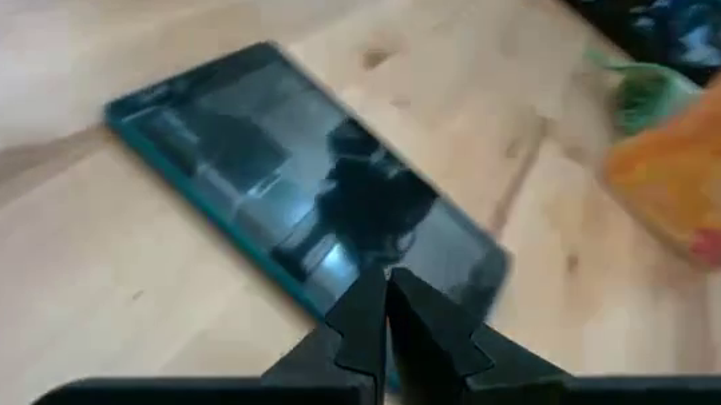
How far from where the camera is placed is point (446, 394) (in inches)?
2.51

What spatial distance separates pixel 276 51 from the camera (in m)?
0.27

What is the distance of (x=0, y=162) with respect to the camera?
6.61 inches

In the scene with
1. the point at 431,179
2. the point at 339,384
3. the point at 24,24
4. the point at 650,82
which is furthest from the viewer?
the point at 650,82

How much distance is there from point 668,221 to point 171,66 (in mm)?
384

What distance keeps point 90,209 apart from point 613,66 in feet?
2.03

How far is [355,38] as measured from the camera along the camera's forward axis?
33.1 centimetres

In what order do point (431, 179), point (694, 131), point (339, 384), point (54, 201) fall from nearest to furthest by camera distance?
point (339, 384), point (54, 201), point (431, 179), point (694, 131)

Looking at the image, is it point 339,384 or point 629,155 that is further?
point 629,155

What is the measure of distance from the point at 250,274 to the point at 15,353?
0.09 meters

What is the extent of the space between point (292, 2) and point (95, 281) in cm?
24.5

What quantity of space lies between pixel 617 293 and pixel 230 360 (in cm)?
26.6

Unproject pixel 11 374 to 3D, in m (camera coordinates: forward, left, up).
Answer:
(0.134, 0.112, -0.056)

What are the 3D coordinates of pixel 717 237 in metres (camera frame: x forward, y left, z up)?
(0.340, -0.278, -0.027)

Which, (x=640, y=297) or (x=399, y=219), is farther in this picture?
(x=640, y=297)

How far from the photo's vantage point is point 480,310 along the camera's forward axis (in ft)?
0.76

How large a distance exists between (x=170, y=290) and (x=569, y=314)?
23.0cm

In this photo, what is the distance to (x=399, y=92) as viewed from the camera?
1.040ft

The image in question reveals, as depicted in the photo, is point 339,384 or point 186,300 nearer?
point 339,384

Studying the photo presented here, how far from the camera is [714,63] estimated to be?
620 millimetres

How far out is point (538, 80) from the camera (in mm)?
437

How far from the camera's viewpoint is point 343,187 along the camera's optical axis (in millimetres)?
234

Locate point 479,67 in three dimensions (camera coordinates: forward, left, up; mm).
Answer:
(395, -107, 122)
